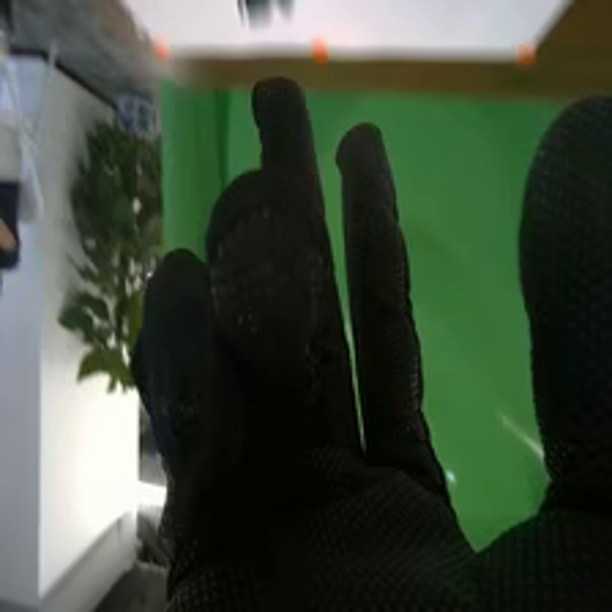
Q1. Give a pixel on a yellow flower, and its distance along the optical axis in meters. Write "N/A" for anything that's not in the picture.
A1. N/A

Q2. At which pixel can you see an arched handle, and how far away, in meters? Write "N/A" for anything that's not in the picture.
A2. N/A

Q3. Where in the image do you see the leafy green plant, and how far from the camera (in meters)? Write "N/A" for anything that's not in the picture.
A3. 102,225, 2.49 m

